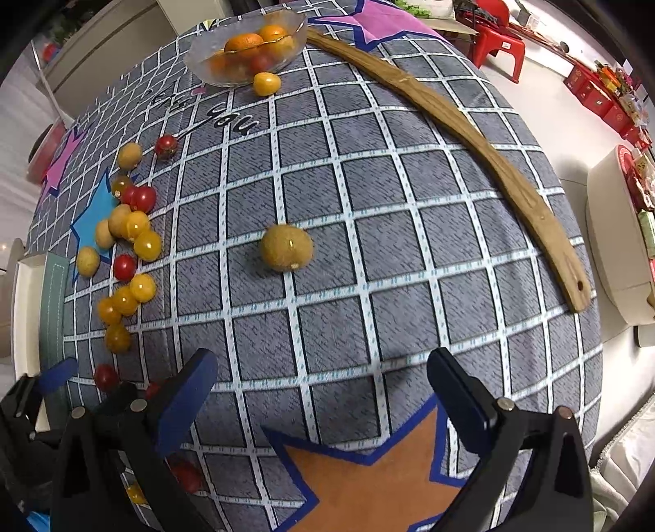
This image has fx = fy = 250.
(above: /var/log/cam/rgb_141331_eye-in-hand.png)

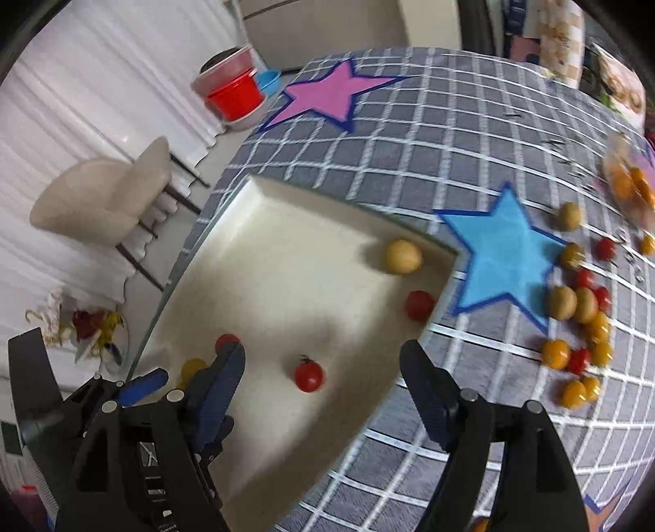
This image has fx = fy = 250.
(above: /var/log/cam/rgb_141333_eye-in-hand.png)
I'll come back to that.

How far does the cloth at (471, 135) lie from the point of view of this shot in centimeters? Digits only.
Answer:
19.9
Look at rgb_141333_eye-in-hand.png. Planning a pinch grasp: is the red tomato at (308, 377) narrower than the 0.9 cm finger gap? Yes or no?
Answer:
No.
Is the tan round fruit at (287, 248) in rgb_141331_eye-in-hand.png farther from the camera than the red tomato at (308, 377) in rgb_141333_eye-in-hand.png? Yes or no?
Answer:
No.
